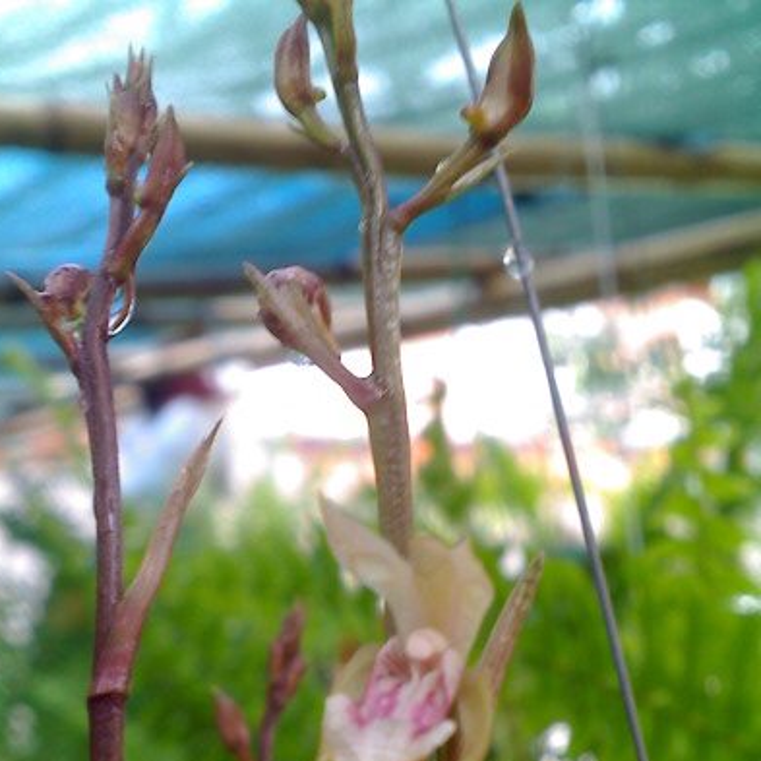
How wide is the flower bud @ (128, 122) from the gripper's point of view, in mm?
6 mm wide.
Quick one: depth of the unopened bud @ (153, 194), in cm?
It's 24.3 cm away.
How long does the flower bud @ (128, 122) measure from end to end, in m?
My estimate is 0.018 m.
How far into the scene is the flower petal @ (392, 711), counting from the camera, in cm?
Roughly 22.3 cm from the viewpoint.
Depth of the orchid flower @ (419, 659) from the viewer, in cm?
Its depth is about 22.9 cm.
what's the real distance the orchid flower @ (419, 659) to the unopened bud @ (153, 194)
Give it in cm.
Somewhere around 6.9 cm.
